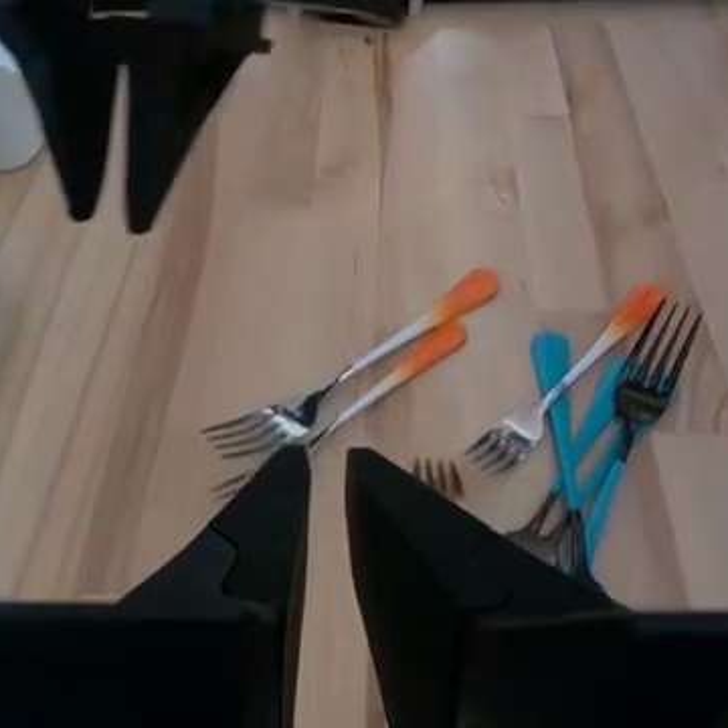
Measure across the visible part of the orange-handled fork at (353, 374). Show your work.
Real size: about 18.8 cm
Edges: (222, 452), (496, 290)
Size in pixels = sqrt((496 - 222)^2 + (452 - 290)^2) = 318 px
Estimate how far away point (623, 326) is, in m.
0.366
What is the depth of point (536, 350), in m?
0.362
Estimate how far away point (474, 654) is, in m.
0.057
